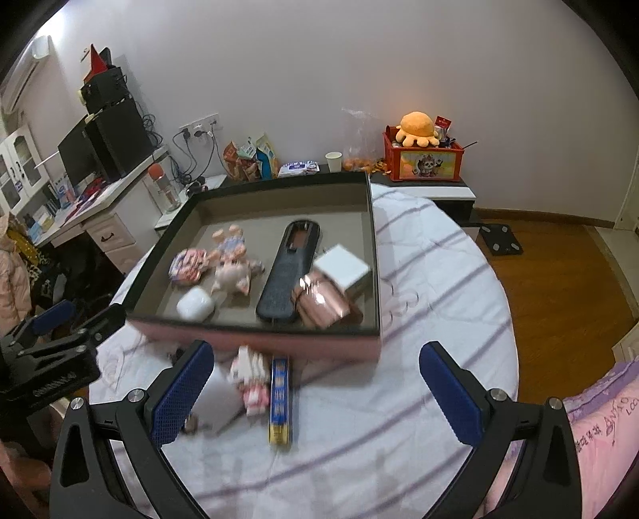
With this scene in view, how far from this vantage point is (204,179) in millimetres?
1170

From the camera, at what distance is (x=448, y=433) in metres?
0.14

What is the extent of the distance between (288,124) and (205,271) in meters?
0.98

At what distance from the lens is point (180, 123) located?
3.203ft

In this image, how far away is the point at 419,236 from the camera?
288mm

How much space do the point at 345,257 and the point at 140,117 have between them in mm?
1373

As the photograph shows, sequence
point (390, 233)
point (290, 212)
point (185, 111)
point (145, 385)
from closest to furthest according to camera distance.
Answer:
1. point (145, 385)
2. point (390, 233)
3. point (290, 212)
4. point (185, 111)

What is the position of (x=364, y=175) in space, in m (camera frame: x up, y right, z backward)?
(0.132, 0.068, -0.311)

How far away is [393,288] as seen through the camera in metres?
0.25

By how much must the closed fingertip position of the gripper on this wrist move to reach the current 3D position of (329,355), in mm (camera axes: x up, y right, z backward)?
(-31, 11, -68)

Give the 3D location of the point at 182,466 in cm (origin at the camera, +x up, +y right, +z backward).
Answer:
(-17.9, -12.3, -15.1)

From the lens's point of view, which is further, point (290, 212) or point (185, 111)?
point (185, 111)

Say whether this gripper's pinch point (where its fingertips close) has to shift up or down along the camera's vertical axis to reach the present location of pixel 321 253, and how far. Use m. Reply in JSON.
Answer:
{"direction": "up", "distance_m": 0.060}

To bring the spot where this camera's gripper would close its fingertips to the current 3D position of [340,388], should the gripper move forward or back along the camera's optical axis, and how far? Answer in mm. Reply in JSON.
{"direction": "forward", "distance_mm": 62}

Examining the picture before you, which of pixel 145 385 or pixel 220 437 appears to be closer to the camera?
pixel 220 437

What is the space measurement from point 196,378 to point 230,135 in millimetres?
1264

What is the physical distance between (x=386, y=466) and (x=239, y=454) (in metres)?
0.12

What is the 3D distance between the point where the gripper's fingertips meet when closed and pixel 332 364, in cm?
9.0

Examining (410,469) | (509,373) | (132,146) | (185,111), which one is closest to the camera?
(410,469)

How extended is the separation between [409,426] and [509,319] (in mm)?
154

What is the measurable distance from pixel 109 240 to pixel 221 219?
954 mm

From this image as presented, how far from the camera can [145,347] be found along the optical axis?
0.803 feet

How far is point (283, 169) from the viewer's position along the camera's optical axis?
111.8cm

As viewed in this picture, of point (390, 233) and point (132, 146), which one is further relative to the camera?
point (132, 146)

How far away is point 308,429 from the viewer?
0.563 ft

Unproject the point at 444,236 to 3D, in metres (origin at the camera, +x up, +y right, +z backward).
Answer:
(0.048, 0.165, -0.281)

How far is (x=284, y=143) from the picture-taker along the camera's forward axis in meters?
1.08
